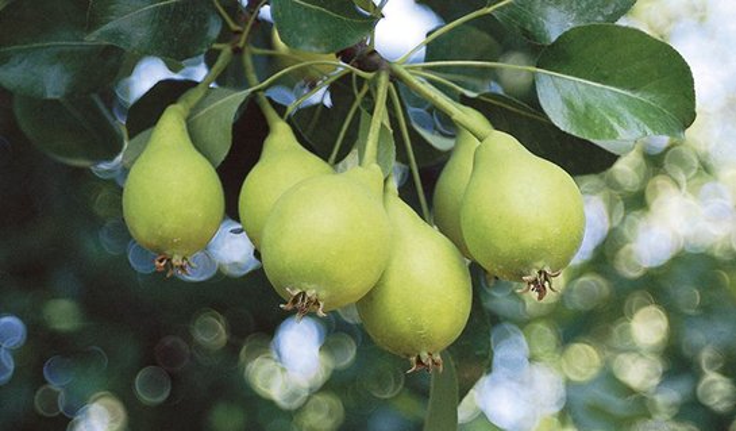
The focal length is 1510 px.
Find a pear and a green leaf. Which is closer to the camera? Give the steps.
Pear: pixel (417, 291), depth ≈ 56.5 cm
Green leaf: pixel (615, 84), depth ≈ 63.1 cm
Compare the depths: 56.5 < 63.1
Answer: pear
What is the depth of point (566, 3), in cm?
65.0
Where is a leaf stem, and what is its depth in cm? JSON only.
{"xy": [409, 153], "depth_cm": 68.2}
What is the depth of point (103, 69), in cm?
72.5
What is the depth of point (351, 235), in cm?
55.3
